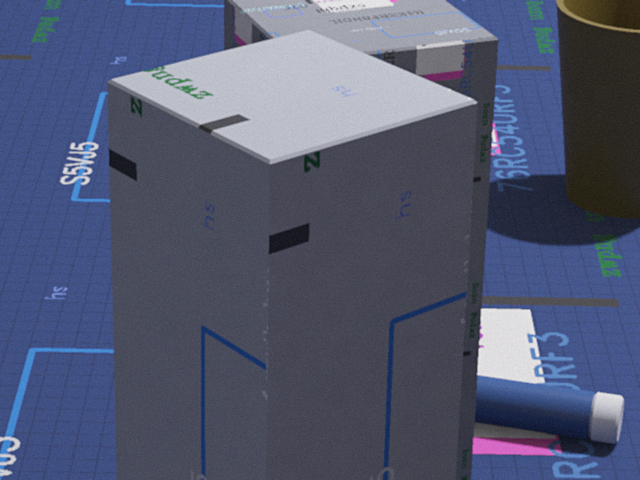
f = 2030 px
As seen in the photo, which lies farther from the camera: the point at (x=123, y=131) or the point at (x=631, y=394)?
point at (x=631, y=394)

At what distance from the camera does the point at (x=272, y=42) appear, in millimetres? Leave out the unit.
565

Where along the depth axis is the point at (x=375, y=460), counting from the camera, in millimetres? Leave out the unit.
551

Work out how far the point at (x=327, y=251) is from the camera's viewpoint. (in millimetres) Leave out the unit.
511

Quick sanity check: the point at (x=343, y=58) more than 200 mm out from the camera?
yes

From where this photo was taken, how far away is the point at (x=195, y=366), in millimetres? Leave out the unit.
538

Taking depth into account, what's the distance between the point at (x=375, y=460) and the point at (x=123, y=131), in millimetres? Leave out the unit.
112

